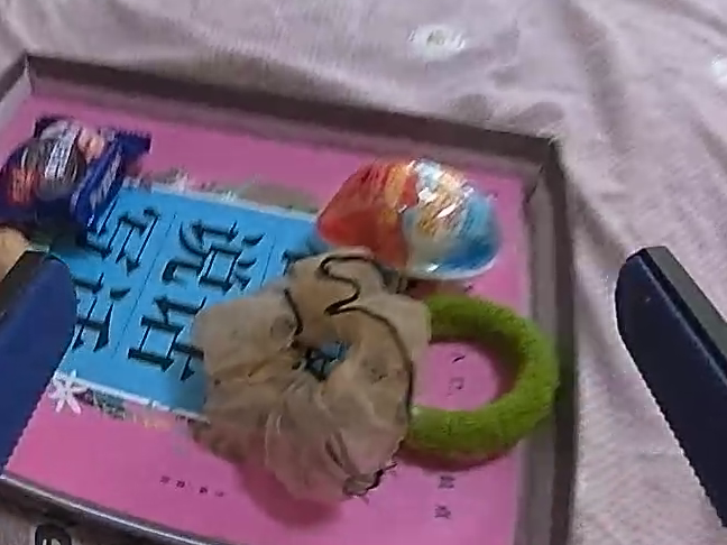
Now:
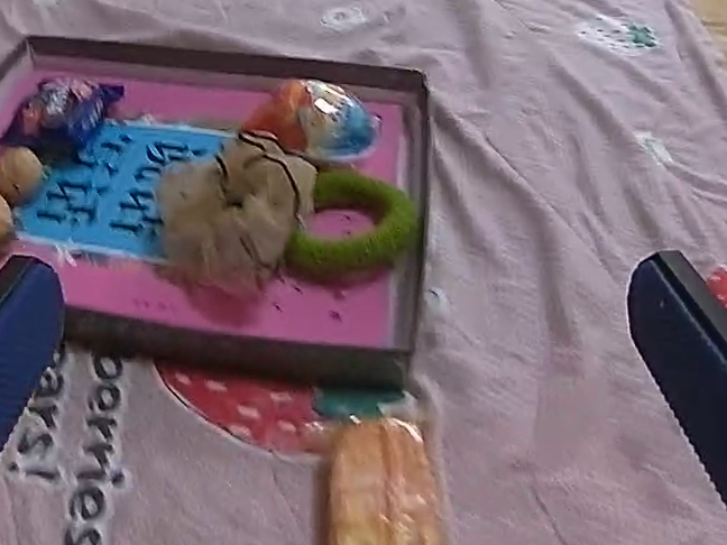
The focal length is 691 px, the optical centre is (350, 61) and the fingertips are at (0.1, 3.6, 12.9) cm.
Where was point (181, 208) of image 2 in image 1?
[233, 362]
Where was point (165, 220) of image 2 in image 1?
[208, 367]
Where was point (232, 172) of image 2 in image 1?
[308, 315]
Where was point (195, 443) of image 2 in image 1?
out of view
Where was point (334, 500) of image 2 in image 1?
out of view
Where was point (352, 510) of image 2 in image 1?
out of view
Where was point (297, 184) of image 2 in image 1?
[406, 346]
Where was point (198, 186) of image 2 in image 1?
[257, 333]
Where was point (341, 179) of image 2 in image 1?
[454, 307]
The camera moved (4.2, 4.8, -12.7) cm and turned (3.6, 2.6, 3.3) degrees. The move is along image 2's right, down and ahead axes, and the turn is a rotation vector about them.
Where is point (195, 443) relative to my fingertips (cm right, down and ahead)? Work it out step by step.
Same point in image 1: out of view, so can't triangulate
Estimated depth ≈ 26.4 cm
Right of the camera ≈ -6.8 cm
Down from the camera ≈ 16.8 cm
From the fingertips = (right, down, depth) − fingertips = (-6.8, 16.8, 26.4) − (0.1, 3.6, 12.9) = (-6.9, 13.2, 13.5) cm
Between the fingers? no
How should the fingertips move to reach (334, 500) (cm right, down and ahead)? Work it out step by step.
Same point in image 1: out of view, so can't triangulate
Estimated depth ≈ 22.4 cm
Right of the camera ≈ -0.6 cm
Down from the camera ≈ 16.7 cm
From the fingertips = (right, down, depth) − fingertips = (-0.6, 16.7, 22.4) − (0.1, 3.6, 12.9) = (-0.7, 13.1, 9.5) cm
Between the fingers? no
